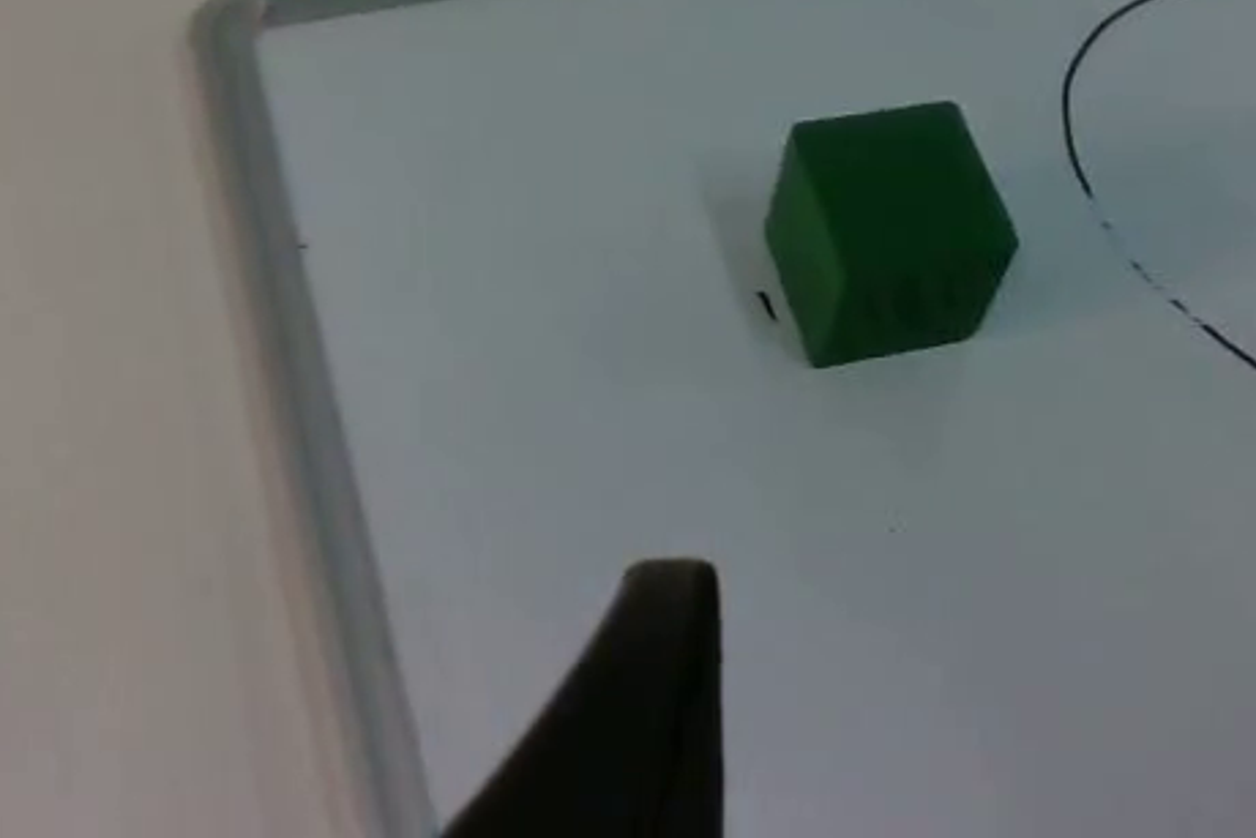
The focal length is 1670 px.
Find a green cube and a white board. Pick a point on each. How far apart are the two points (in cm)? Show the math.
Green cube: at (891, 230), depth ≈ 42.4 cm
White board: at (1066, 580), depth ≈ 43.3 cm
Gap in the image plane ≈ 10.1 cm
Depth gap = 43.3 − 42.4 = 0.9 cm
Distance = √(gap in the image plane² + depth gap²) = √(10.1² + 0.9²) = 10.1 cm
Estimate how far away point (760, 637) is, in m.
0.412
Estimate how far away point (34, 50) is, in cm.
49.2
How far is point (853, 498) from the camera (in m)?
0.438
